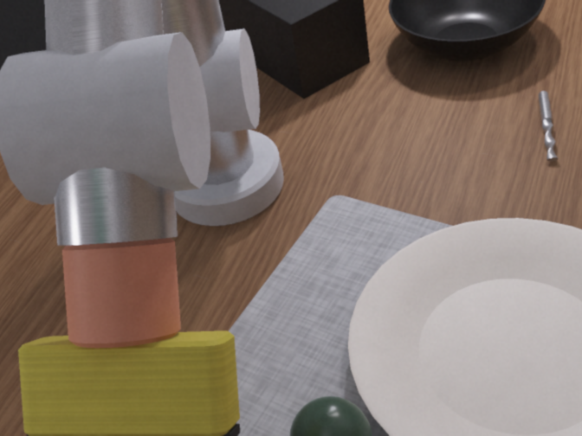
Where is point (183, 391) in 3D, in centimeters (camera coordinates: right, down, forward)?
(-5.9, 9.6, 42.4)

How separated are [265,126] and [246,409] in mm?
362

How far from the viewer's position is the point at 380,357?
0.588 metres

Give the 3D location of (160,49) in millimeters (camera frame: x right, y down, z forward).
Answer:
(-69, -90, 409)

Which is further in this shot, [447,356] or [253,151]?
[253,151]

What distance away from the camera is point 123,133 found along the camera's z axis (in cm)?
40.3

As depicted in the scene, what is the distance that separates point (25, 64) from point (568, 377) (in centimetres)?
42.4

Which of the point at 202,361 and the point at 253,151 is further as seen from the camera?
the point at 253,151

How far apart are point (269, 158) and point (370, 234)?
128 mm

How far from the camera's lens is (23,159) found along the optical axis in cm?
41.4

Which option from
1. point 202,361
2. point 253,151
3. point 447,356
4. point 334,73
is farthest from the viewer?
point 334,73

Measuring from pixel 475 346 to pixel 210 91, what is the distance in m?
0.302

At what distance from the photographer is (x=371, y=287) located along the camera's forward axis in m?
0.630

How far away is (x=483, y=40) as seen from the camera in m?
0.814

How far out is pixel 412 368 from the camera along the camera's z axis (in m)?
0.586

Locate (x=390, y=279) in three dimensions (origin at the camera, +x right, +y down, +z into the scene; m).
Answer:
(0.082, 0.051, 0.637)

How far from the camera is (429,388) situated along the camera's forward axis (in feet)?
1.878

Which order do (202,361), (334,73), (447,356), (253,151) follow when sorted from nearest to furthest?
1. (202,361)
2. (447,356)
3. (253,151)
4. (334,73)

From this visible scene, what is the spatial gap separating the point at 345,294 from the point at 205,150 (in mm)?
238

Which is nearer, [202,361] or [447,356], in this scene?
[202,361]

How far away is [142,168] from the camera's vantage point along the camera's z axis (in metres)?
0.414

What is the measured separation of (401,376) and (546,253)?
168 mm

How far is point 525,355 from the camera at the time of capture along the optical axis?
580 mm
